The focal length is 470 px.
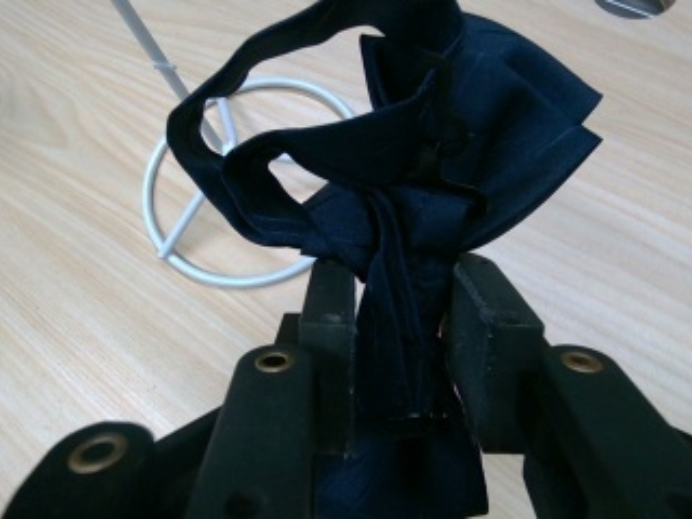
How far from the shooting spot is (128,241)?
274mm

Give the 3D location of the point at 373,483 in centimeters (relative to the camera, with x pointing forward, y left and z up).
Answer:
(9.1, -0.5, -4.3)

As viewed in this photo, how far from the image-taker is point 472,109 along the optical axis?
3.76 inches

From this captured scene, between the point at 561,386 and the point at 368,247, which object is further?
the point at 368,247

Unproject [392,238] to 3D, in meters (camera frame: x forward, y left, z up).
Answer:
(0.092, -0.009, 0.004)

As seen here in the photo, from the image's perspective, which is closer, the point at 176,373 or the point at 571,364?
the point at 571,364

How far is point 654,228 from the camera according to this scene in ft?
0.749

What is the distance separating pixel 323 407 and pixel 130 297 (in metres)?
0.218

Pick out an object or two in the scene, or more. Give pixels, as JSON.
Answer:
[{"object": "bow tie", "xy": [420, 206]}]

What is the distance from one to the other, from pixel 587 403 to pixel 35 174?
34.3cm

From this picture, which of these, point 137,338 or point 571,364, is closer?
point 571,364

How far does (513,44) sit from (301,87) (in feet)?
0.699

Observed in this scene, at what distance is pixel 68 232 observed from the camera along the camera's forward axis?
0.930ft

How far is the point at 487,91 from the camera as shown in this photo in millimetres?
95

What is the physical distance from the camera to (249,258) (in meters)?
0.257

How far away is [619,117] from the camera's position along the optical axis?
9.93 inches

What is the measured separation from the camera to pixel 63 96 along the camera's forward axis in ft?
1.065
